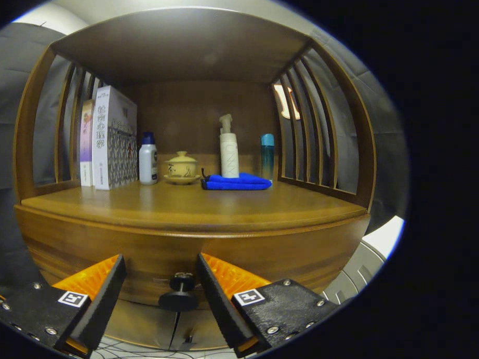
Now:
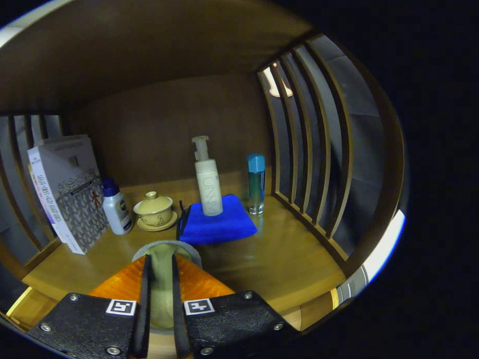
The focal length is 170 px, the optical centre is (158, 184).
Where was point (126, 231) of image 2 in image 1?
[153, 181]
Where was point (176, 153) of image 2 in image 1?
[203, 132]
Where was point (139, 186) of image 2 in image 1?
[166, 154]
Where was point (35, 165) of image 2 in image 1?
[101, 99]
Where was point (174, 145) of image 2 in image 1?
[203, 126]
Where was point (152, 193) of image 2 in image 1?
[183, 152]
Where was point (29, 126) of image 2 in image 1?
[92, 83]
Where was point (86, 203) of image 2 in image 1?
[123, 148]
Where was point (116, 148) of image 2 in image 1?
[155, 121]
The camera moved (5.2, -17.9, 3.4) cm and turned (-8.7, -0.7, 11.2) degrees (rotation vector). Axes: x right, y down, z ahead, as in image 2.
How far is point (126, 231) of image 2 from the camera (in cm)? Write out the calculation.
Same point in image 1: (153, 181)
Lens distortion: too large to triangulate
Estimated depth ≈ 34.3 cm
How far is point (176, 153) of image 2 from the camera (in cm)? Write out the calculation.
Same point in image 1: (203, 132)
Lens distortion: too large to triangulate
Estimated depth ≈ 39.0 cm
